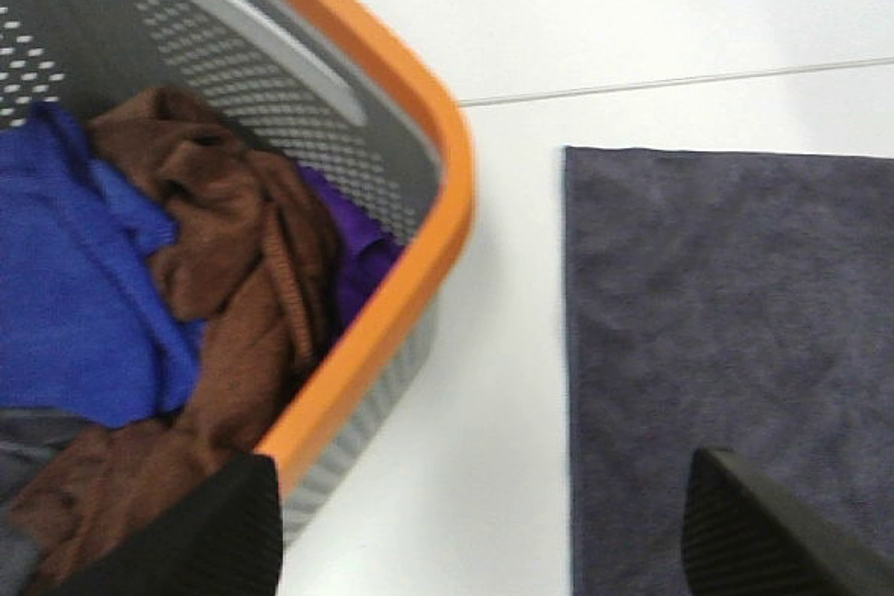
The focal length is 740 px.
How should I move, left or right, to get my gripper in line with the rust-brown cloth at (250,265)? Left
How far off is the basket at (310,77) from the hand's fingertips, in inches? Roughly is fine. ~9 in
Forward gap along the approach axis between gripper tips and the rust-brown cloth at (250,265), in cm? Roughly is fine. ~24 cm
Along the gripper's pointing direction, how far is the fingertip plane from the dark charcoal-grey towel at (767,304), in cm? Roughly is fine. ~30 cm
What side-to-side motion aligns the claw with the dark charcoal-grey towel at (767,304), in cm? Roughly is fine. Right 17 cm
